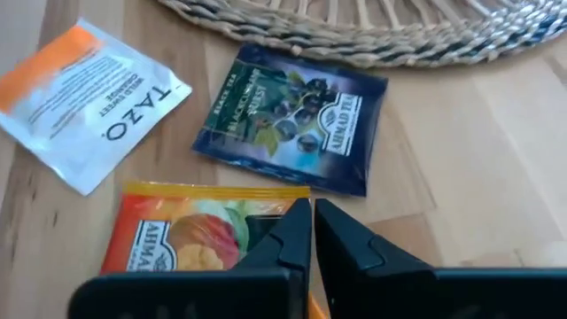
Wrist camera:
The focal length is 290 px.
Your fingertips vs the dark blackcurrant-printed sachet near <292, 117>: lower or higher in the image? Lower
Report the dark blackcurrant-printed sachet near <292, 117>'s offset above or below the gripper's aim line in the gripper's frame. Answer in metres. 0.029 m up
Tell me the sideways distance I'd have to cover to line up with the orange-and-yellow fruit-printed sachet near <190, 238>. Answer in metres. 0.048 m left
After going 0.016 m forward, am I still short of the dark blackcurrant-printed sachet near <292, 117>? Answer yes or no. Yes
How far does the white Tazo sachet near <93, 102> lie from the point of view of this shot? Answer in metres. 0.133 m
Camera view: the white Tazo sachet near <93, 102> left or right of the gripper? Left
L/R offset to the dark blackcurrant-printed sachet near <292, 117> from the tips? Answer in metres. 0.009 m left
